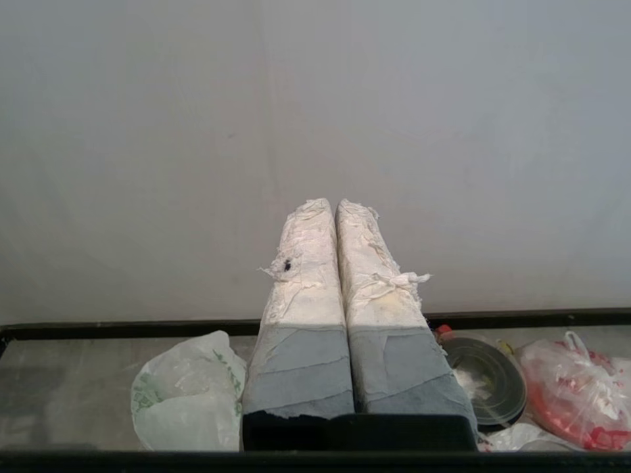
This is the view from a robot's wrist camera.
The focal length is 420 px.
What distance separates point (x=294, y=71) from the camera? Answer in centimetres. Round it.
54

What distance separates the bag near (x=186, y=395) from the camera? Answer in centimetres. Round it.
63

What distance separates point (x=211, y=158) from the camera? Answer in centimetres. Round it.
62

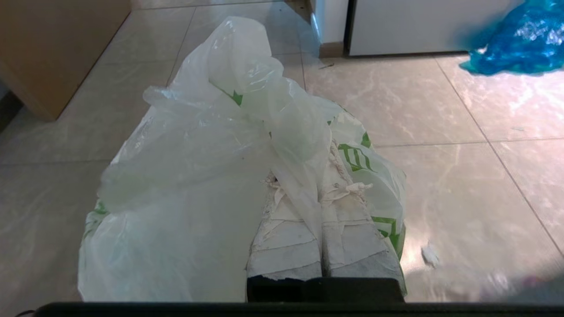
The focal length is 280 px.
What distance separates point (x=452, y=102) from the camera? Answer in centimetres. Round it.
110

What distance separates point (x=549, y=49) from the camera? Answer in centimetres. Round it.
115

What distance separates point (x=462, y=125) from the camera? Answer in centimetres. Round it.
102

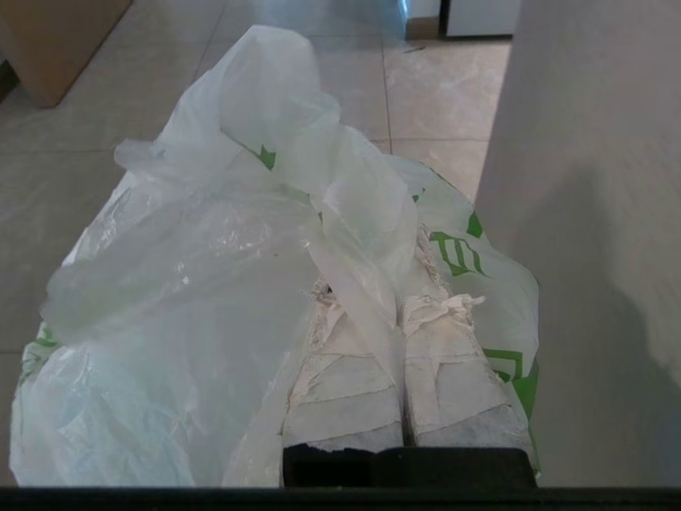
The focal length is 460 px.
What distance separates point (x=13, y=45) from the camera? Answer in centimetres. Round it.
123

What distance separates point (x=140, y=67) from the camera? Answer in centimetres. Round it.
154

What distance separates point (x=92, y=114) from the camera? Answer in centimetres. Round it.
136

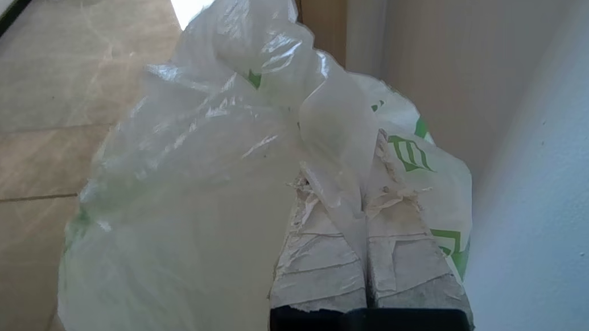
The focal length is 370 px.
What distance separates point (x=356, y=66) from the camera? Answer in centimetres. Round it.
66

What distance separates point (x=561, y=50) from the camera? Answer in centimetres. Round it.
20

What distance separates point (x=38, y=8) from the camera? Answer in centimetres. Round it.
159

